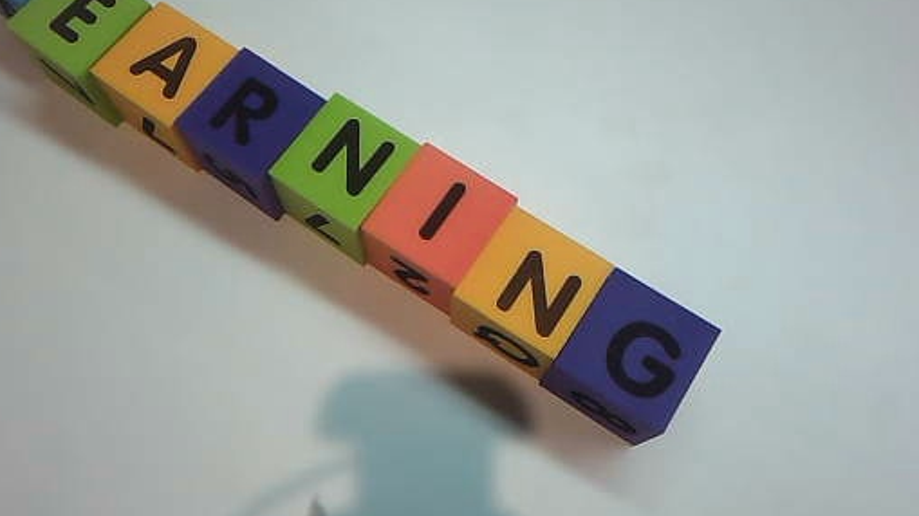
[request] Edge to edge, how wide is the yellow block at <535, 282>, in centimeters? Just the number.
[reply] 4.9
[request] Estimate the distance between the camera and the yellow block at <535, 282>. Measure in centimeters. Just the number.
[reply] 34.9
